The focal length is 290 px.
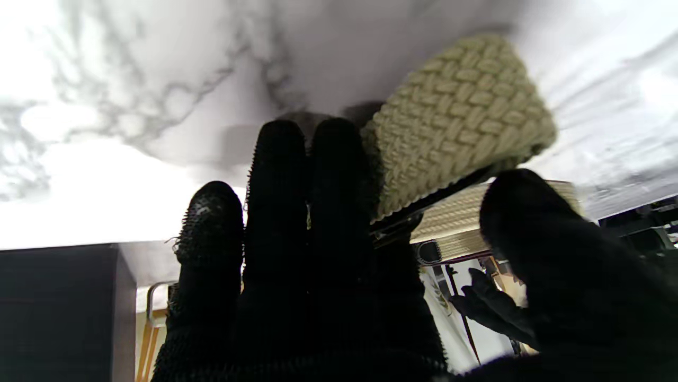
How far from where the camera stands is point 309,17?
0.229ft

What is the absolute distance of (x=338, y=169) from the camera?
0.088m

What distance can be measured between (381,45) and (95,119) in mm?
86

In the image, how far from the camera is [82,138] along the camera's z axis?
0.089m

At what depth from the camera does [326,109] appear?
0.329ft

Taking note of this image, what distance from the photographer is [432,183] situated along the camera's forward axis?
8.6 cm

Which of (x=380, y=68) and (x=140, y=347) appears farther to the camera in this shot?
(x=140, y=347)

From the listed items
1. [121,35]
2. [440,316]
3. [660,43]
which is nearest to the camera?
[121,35]

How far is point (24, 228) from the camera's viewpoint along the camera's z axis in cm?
13.1

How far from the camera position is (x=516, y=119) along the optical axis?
0.071 metres

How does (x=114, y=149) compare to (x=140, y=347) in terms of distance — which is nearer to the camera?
(x=114, y=149)

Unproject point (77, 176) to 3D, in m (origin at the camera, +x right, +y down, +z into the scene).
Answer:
(-0.094, -0.007, 0.106)

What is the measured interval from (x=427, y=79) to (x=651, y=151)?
0.301 metres

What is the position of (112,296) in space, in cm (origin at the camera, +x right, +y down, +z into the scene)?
(-12.3, 5.7, 16.0)

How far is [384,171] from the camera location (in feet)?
0.324

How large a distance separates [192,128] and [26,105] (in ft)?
0.131

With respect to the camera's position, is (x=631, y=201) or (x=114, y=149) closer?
(x=114, y=149)

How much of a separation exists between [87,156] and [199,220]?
4.4cm

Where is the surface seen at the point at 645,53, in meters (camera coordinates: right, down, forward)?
(0.126, -0.056, 0.113)

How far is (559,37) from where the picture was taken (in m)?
0.094

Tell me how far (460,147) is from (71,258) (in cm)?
20.1

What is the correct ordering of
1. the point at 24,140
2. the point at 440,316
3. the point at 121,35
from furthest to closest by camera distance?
the point at 440,316
the point at 24,140
the point at 121,35
